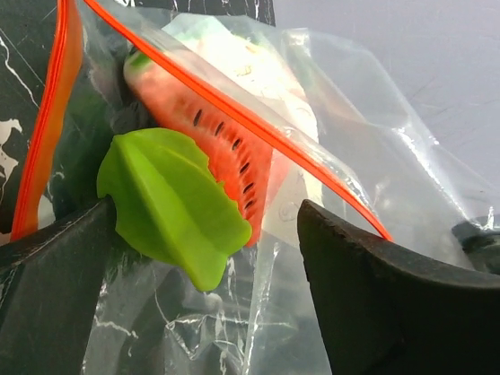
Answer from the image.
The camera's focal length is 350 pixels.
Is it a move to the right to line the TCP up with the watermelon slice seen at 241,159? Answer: yes
